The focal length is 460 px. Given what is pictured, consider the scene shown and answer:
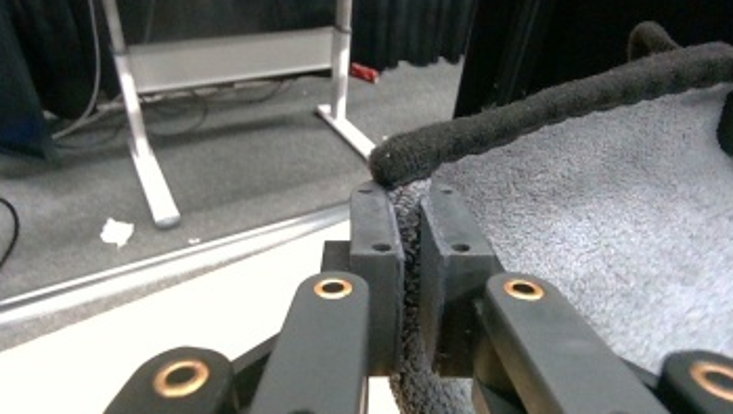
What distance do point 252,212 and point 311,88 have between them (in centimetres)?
88.6

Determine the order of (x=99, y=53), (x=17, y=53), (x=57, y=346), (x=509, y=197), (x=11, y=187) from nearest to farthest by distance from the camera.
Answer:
(x=509, y=197)
(x=57, y=346)
(x=17, y=53)
(x=11, y=187)
(x=99, y=53)

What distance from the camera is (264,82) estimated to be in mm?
2056

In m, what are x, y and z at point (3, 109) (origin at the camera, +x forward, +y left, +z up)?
(1.172, 0.969, 0.259)

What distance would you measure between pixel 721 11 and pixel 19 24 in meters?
1.91

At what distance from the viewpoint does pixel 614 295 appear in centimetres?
12.9

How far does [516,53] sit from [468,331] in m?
1.41

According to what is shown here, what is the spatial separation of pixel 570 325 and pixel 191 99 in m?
2.01

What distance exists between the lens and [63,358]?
305 millimetres

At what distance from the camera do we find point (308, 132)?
5.767 ft

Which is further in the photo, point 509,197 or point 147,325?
point 147,325

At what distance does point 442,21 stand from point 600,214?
2.43m

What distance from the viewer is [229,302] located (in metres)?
0.36

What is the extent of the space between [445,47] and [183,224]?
5.780 ft

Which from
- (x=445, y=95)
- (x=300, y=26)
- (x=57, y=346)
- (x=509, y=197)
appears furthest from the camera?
(x=445, y=95)

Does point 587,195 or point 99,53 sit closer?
point 587,195

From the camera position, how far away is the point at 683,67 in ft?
0.42

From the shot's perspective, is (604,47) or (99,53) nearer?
(604,47)

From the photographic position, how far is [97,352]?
312 millimetres

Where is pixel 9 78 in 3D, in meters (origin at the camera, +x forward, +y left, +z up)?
(1.098, 0.894, 0.322)

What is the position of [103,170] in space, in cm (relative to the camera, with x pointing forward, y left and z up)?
(145.2, 85.7, 11.9)

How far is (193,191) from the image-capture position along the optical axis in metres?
1.42

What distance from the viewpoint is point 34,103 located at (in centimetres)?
114.1
